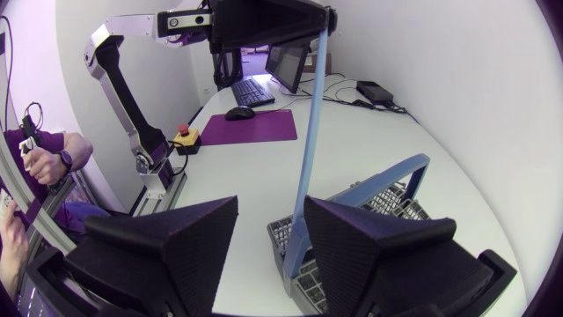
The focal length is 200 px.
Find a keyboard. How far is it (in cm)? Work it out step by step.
Location: (252, 96)
Opposite edges: (235, 96), (265, 89)
Span in the image = sqrt((265 - 235)^2 + (96 - 89)^2) = 31 px
Actual span ≈ 16.3 cm
Distance = focal length * actual span / span in the image = 200 * 16.3 / 31 = 105.2 cm
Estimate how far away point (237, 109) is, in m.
0.793
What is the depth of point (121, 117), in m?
0.325
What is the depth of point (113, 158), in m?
1.176
